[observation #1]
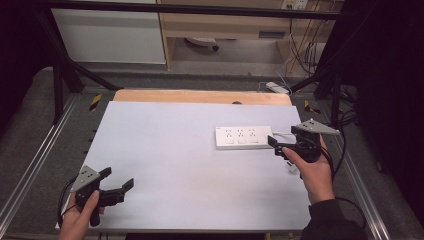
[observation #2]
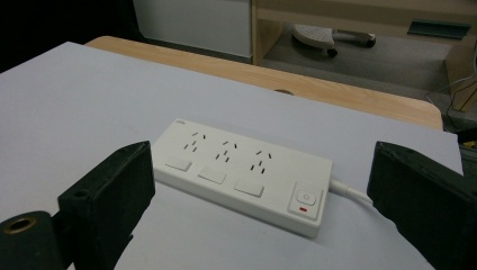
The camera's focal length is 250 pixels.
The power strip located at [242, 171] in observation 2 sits 27.2 centimeters from the camera.
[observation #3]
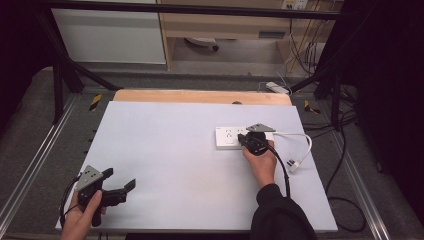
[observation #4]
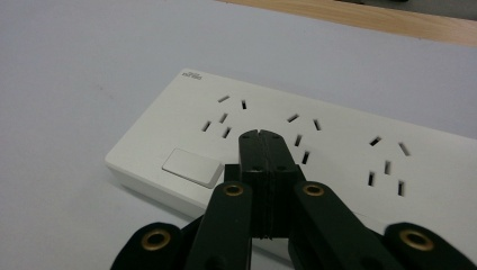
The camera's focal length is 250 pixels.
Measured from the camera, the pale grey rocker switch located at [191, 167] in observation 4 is 12.0 centimeters away.
